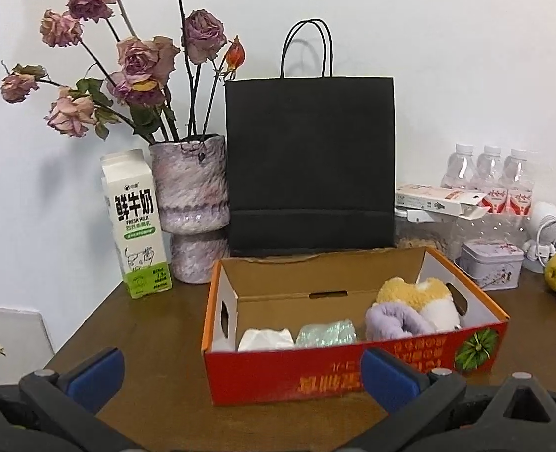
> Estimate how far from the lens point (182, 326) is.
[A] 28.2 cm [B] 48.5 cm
[B]
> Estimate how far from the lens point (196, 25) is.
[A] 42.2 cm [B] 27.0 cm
[A]
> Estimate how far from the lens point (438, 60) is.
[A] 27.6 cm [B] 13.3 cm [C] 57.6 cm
[C]
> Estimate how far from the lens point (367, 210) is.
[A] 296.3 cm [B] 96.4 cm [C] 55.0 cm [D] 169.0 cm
[C]
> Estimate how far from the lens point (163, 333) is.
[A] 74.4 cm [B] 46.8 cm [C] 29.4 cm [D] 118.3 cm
[B]
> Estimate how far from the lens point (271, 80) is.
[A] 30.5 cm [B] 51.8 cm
[B]
